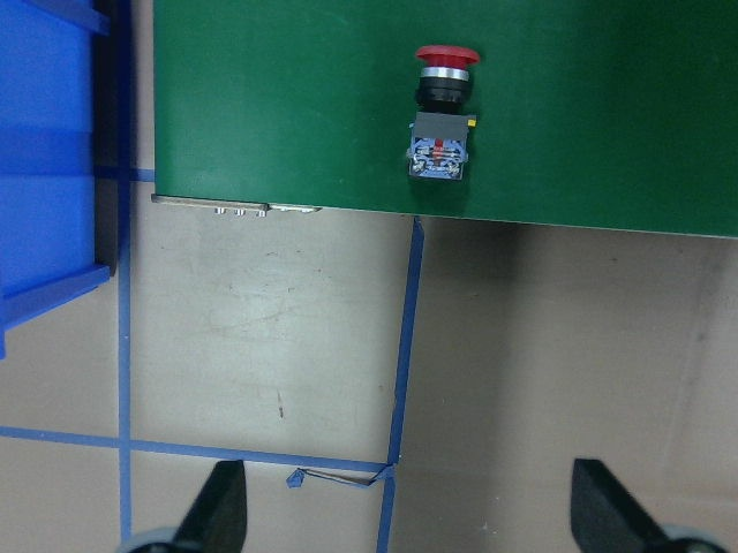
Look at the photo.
(1) Is the separation between the surface at (x=629, y=184) and the camera under 0.2 m? Return JSON.
Solution: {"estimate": false}
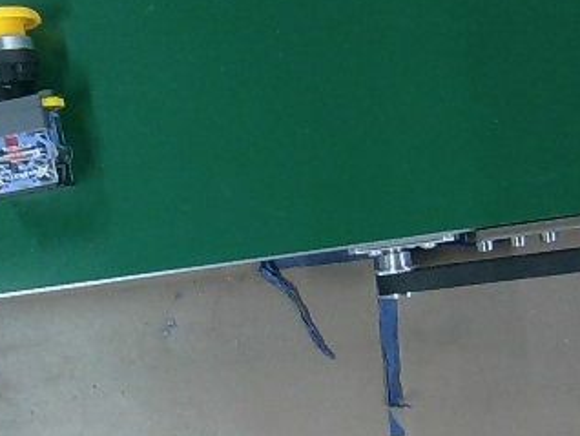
(2) Is the separation between the surface at (x=258, y=214) and the camera under 0.29 m? Return JSON.
Solution: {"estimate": false}
